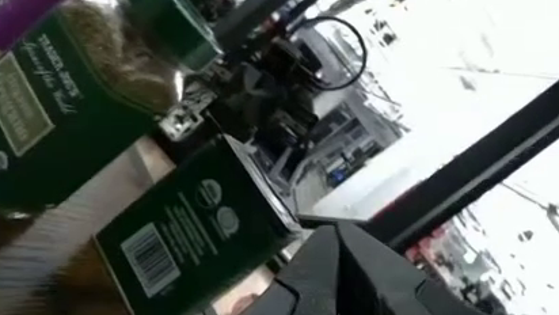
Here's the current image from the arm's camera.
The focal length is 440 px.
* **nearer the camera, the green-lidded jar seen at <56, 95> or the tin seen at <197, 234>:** the green-lidded jar
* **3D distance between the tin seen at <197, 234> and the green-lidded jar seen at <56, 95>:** 8.1 cm
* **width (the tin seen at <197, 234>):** 5.8 cm
